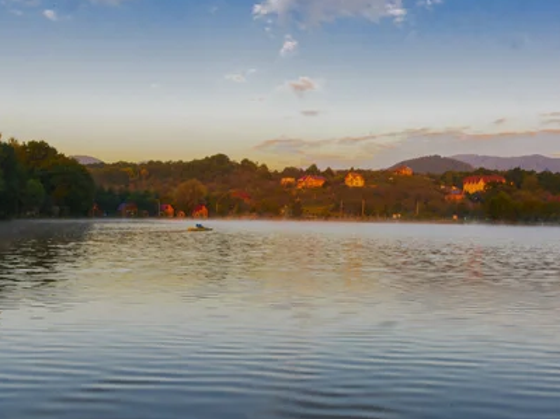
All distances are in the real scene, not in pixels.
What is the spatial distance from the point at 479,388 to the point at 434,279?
29410mm

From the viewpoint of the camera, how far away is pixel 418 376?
17307mm

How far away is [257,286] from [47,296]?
10752mm

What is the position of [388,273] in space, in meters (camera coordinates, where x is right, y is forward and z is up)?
(6.83, 49.30, -4.08)

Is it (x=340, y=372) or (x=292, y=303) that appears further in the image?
(x=292, y=303)

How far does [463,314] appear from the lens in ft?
93.2

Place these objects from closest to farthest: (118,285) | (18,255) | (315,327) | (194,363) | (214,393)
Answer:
(214,393) < (194,363) < (315,327) < (118,285) < (18,255)

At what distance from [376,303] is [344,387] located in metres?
16.3

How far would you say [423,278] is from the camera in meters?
46.0

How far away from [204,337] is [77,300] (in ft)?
34.5

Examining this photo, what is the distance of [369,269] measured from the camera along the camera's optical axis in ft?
174

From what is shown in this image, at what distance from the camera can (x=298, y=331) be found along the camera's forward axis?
2391cm

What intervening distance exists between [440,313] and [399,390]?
13542 millimetres

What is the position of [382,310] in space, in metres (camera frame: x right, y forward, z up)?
(3.90, 29.67, -3.85)

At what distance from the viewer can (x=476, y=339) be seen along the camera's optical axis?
2260 centimetres

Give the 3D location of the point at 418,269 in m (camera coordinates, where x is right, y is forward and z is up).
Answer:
(9.50, 53.30, -4.13)

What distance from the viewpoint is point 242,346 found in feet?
68.9

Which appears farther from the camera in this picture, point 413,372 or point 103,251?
point 103,251

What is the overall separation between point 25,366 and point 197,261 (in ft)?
134

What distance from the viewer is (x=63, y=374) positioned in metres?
17.0

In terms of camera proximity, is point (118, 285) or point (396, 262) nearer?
point (118, 285)

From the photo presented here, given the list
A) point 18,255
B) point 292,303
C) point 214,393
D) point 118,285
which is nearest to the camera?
point 214,393

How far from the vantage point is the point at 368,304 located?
31.6 m
